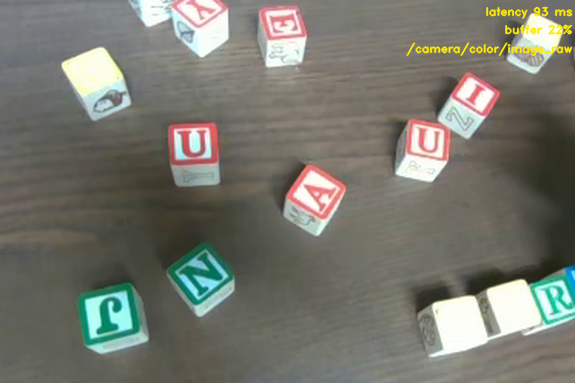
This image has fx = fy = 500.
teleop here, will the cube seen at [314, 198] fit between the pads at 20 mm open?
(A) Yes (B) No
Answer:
B
